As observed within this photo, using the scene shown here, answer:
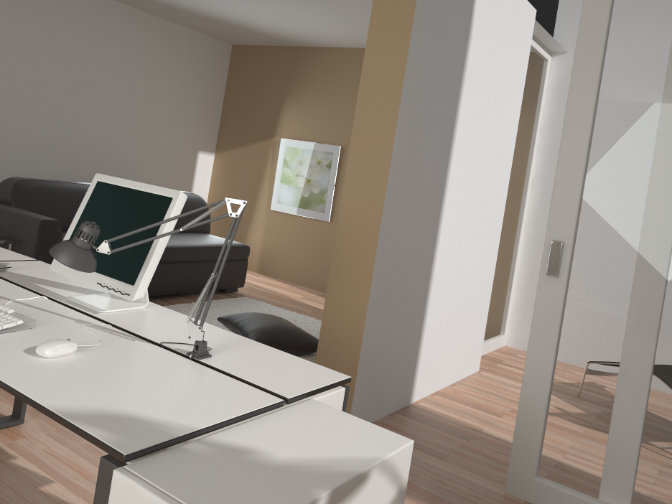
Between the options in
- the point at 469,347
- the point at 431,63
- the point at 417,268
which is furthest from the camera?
the point at 469,347

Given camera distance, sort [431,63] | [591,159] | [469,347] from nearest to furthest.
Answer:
[591,159], [431,63], [469,347]

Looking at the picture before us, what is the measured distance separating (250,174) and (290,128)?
0.76 m

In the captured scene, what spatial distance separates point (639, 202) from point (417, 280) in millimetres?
1322

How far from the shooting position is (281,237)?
280 inches

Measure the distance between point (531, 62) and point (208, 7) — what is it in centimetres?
298

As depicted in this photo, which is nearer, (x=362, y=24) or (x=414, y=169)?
(x=414, y=169)

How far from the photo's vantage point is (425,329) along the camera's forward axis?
3.84 metres

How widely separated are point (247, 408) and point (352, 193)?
6.05ft

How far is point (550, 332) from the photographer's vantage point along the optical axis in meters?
2.82

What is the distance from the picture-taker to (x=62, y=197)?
501cm

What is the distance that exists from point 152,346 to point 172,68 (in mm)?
5616

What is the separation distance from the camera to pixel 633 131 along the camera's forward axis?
2618 millimetres

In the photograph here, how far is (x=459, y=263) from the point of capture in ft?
13.5

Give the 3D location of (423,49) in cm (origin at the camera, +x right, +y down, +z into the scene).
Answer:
(45, -104, 315)

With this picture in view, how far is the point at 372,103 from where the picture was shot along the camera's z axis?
3.14 m

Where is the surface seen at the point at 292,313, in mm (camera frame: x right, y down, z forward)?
(-369, 513, 5464)

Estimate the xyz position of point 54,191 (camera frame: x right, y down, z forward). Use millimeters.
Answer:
(-2239, -480, 4962)

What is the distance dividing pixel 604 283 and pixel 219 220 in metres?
5.54

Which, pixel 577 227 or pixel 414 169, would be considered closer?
pixel 577 227

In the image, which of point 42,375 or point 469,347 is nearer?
point 42,375

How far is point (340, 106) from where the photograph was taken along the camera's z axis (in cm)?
665

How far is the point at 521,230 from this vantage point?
558cm
